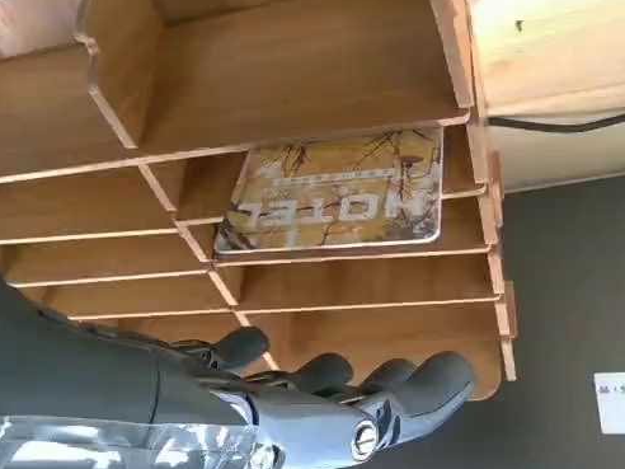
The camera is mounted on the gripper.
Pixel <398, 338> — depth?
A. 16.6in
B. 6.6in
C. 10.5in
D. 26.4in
C
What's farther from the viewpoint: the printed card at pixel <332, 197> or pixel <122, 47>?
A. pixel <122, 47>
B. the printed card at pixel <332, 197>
A
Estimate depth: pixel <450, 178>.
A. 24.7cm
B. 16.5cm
B
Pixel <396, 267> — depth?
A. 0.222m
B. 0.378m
A
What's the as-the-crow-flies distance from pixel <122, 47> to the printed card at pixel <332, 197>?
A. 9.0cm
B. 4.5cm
A
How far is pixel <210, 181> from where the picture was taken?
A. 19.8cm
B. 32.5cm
A
